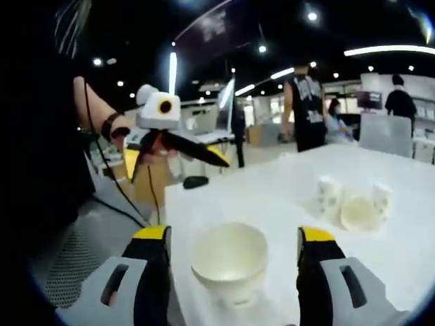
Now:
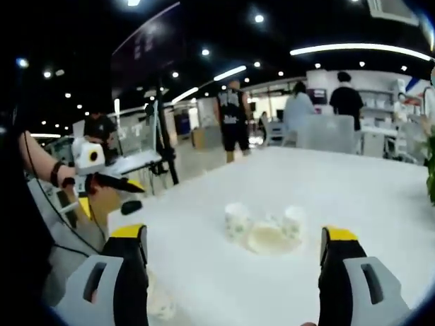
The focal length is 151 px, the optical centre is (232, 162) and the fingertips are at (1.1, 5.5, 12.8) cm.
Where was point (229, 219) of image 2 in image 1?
[324, 190]
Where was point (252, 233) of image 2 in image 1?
[345, 205]
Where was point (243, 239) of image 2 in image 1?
[334, 213]
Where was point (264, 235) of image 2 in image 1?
[356, 208]
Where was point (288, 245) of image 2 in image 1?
[375, 221]
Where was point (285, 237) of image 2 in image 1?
[375, 211]
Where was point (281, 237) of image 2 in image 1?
[372, 210]
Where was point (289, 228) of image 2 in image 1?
[380, 200]
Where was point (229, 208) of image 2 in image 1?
[324, 179]
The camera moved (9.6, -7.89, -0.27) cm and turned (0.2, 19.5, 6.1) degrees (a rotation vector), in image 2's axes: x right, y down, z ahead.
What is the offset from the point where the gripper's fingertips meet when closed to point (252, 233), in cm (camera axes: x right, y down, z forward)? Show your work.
Same point in image 1: (345, 205)
Lens distortion: significant, but it mostly cancels in the depth
With the camera's turn undone = (345, 205) rotated by (-0.2, -19.5, -6.1) degrees = (282, 191)
Disparity in y = 191 − 233 = -42 px
Pixels from centre = 191 − 162 = 29 px
Depth = (focal length × move down − pixels from centre × move ahead) / disparity = (151 × (-7.89) − 29 × (-0.27)) / (-42) = (-1191.39 − (-7.83)) / (-42) = -1183.56 / (-42) = 28.2 cm
Right of the camera ≈ 4.2 cm
Down from the camera ≈ 14.6 cm
Offset = (right, down, depth) − fingertips = (4.2, 14.6, 28.2) − (1.1, 5.5, 12.8) = (3.1, 9.1, 15.4) cm
Would closing now pinch that exact spot? no
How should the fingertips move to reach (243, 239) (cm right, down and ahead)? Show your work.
Same point in image 1: (334, 213)
Lens distortion: significant, but it mostly cancels in the depth
With the camera's turn undone = (334, 213) rotated by (-0.2, -19.5, -6.1) degrees = (275, 199)
Disparity in y = 199 − 239 = -40 px
Pixels from centre = 199 − 162 = 37 px
Depth = (focal length × move down − pixels from centre × move ahead) / disparity = (151 × (-7.89) − 37 × (-0.27)) / (-40) = (-1191.39 − (-9.99)) / (-40) = -1181.4 / (-40) = 29.5 cm
Right of the camera ≈ 2.4 cm
Down from the camera ≈ 16.8 cm
Offset = (right, down, depth) − fingertips = (2.4, 16.8, 29.5) − (1.1, 5.5, 12.8) = (1.3, 11.3, 16.7) cm
Would closing now pinch that exact spot? no
